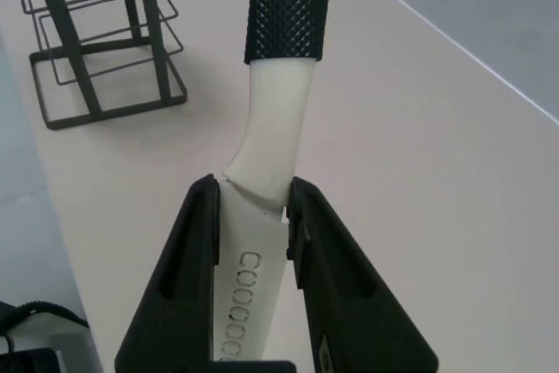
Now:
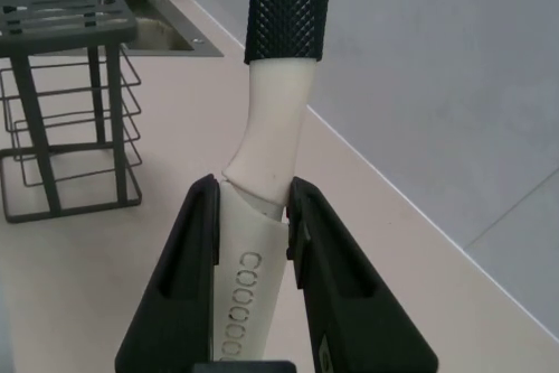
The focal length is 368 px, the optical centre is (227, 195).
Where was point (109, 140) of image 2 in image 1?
[145, 35]
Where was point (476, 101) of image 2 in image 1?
out of view
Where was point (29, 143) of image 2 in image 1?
[59, 43]
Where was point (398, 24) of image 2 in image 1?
out of view
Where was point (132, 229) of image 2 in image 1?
[179, 128]
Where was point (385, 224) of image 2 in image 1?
[476, 108]
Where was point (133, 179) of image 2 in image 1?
[176, 75]
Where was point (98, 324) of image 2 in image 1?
[153, 227]
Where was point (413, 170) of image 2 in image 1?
[510, 44]
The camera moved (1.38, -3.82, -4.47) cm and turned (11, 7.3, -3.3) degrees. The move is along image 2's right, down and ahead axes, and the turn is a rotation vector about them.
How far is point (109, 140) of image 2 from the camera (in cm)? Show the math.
Match in image 1: (145, 35)
Lens distortion: small
Corrected for the turn = (145, 35) rotated by (-11, -7.3, 3.3) degrees = (108, 104)
Shift in y = 104 - 140 = -36 px
Pixels from centre = 104 - 195 = -91 px
Depth = (focal length × move down - pixels from centre × move ahead) / shift = (368 × (-3.82) - (-91) × (-4.47)) / (-36) = (-1405.76 - 406.77) / (-36) = -1812.53 / (-36) = 50.3 cm
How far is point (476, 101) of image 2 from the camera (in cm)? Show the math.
Match in image 1: out of view, so can't triangulate
Depth ≈ 49.4 cm
